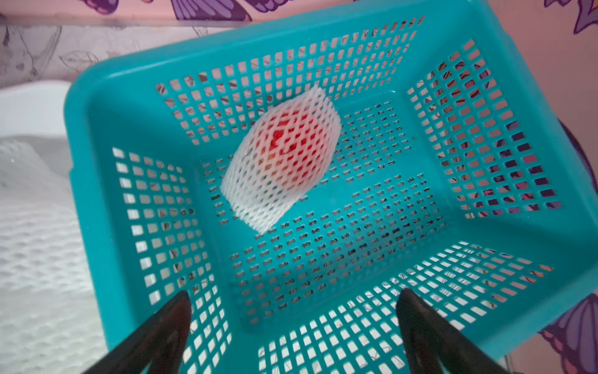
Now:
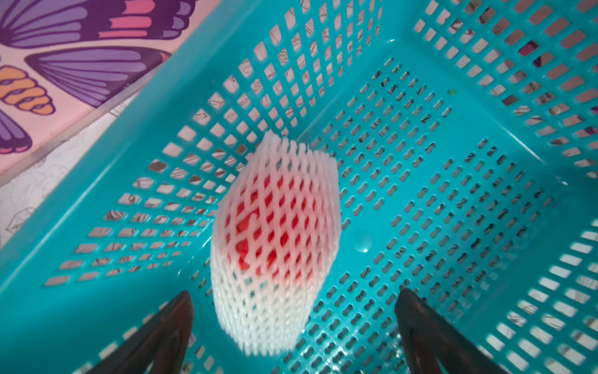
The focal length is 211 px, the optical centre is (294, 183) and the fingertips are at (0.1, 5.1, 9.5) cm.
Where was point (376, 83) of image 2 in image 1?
[375, 110]
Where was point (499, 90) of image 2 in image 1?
[442, 155]
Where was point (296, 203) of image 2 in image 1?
[317, 128]
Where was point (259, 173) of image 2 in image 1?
[302, 103]
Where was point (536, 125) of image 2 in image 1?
[453, 184]
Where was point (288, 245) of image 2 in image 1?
[304, 146]
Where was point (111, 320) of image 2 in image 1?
[154, 146]
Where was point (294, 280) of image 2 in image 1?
[297, 169]
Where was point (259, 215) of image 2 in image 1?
[295, 121]
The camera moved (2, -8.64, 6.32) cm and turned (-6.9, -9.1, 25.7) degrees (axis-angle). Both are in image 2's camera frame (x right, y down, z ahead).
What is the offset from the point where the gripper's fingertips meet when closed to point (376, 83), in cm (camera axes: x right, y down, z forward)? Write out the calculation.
Match in image 1: (375, 110)
Lens distortion: small
Corrected for the turn = (375, 110) rotated by (6.9, 9.1, -25.7) degrees = (369, 35)
Shift in y = 35 - 83 = -48 px
Pixels from centre = 35 - 183 = -148 px
Depth = (focal length * move down - pixels from centre * move ahead) / shift = (211 * (-8.64) - (-148) * 6.32) / (-48) = (-1823.04 - (-935.36)) / (-48) = -887.68 / (-48) = 18.5 cm
Right of the camera: about 7.2 cm
Down from the camera: about -8.2 cm
From the fingertips = (right, down, depth) - fingertips = (7.2, -8.2, 18.5) - (0.1, 5.1, 9.5) = (7.1, -13.3, 9.0) cm
Would the fingertips close on that exact spot? no
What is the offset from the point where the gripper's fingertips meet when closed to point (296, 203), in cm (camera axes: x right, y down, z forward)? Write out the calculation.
Match in image 1: (317, 128)
Lens distortion: small
Corrected for the turn = (317, 128) rotated by (6.9, 9.1, -25.7) degrees = (318, 87)
Shift in y = 87 - 203 = -116 px
Pixels from centre = 87 - 183 = -96 px
Depth = (focal length * move down - pixels from centre * move ahead) / shift = (211 * (-8.64) - (-96) * 6.32) / (-116) = (-1823.04 - (-606.72)) / (-116) = -1216.32 / (-116) = 10.5 cm
Right of the camera = (x - centre x) * depth / focal length = (296 - 294) * 10.5 / 211 = 0.1 cm
Down from the camera = (y - centre y) * depth / focal length = (203 - 183) * 10.5 / 211 = 1.0 cm
From the fingertips = (right, down, depth) - fingertips = (0.1, 1.0, 10.5) - (0.1, 5.1, 9.5) = (0.0, -4.1, 1.0) cm
Would the fingertips close on that exact spot? no
